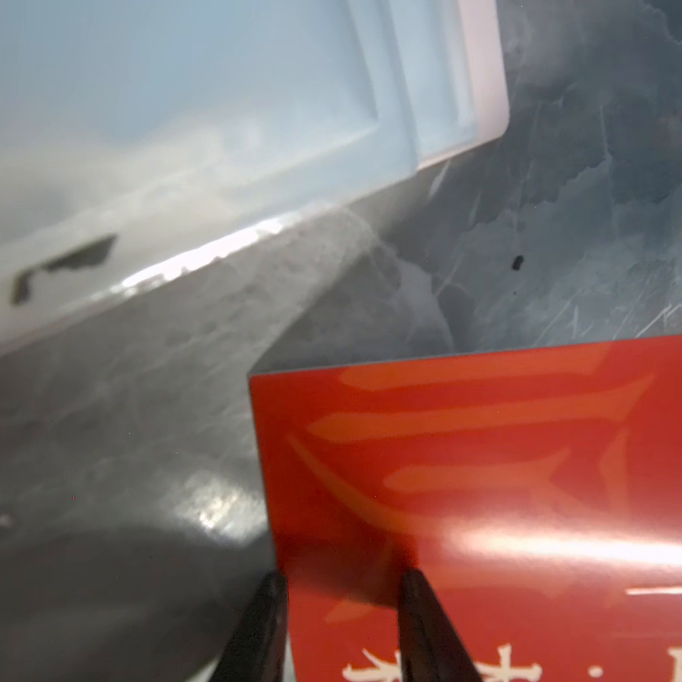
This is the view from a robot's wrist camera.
Please give the horizontal and the vertical move that line up the jaws with the red card at [658, 508]. [millimeters] Just the number. Positive means left and down. -> -65, -18
I want to know how far the red card at [658, 508] is from the camera. [millimeters] Just the number. -> 91
